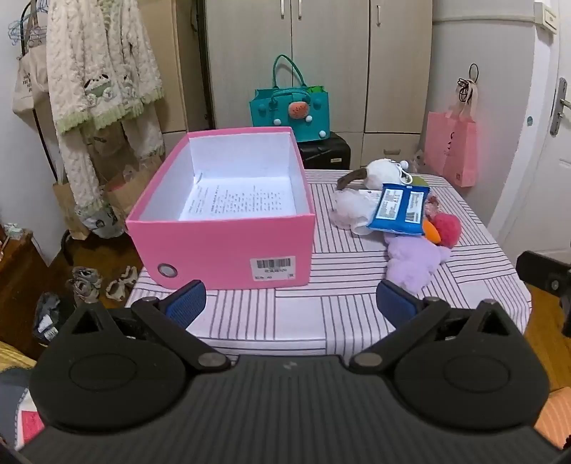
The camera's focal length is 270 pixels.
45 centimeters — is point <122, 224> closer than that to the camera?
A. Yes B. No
B. No
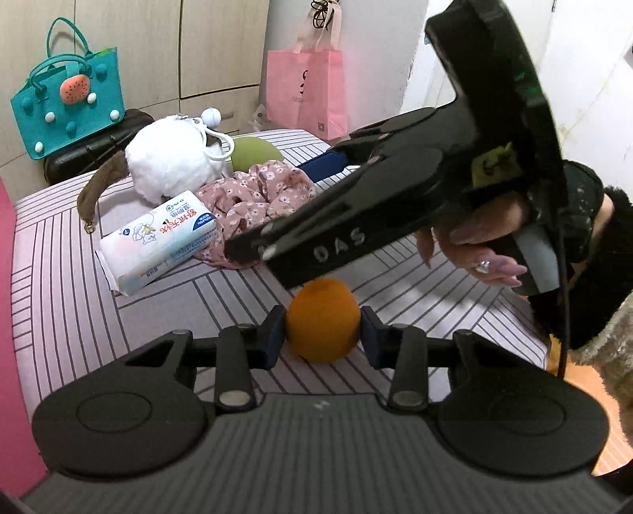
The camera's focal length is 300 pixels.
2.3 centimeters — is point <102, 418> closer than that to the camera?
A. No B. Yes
A. No
